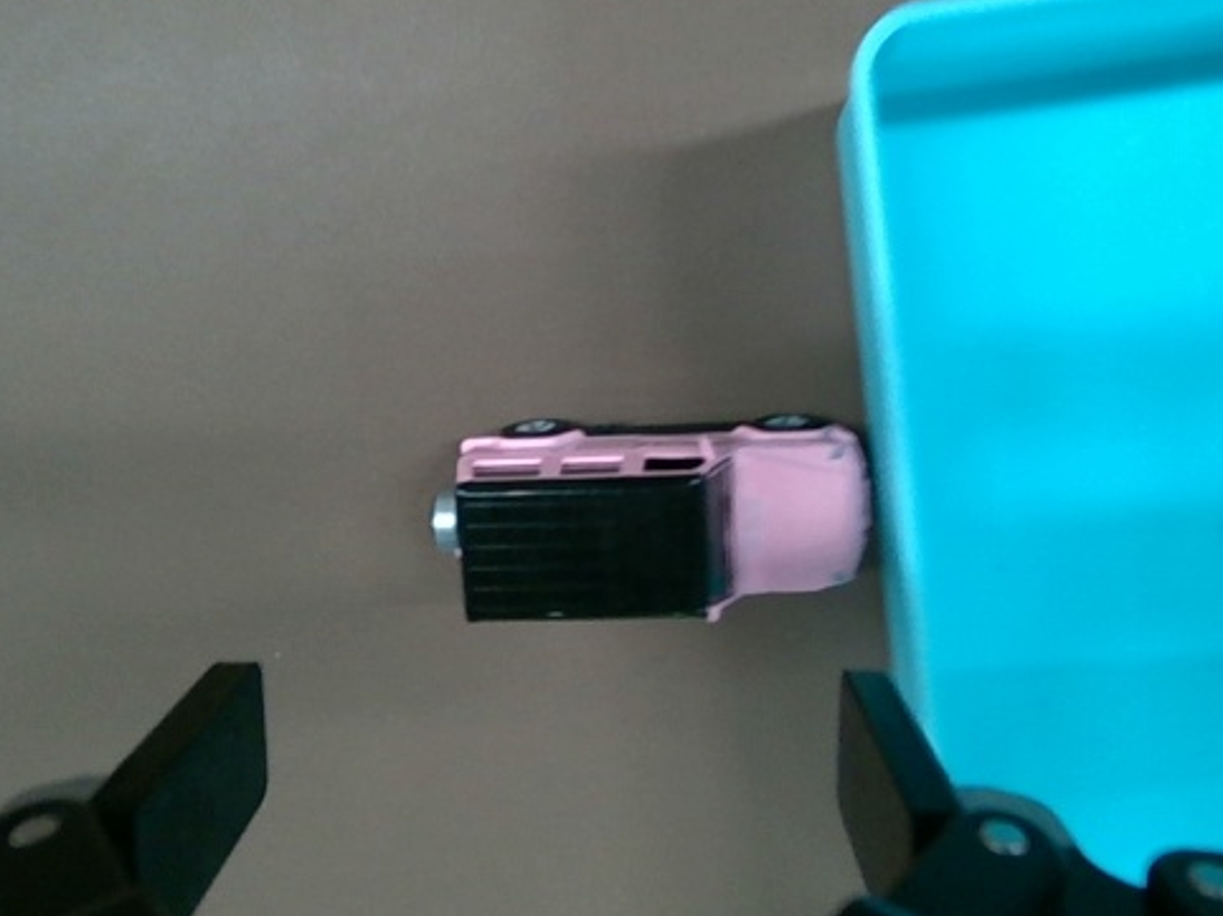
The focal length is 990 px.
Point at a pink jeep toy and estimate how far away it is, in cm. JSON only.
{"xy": [564, 518], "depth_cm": 27.0}
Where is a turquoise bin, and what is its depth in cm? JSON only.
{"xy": [1140, 186], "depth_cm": 30.3}
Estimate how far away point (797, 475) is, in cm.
29.1
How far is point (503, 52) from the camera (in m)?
0.311
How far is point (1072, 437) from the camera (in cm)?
31.6
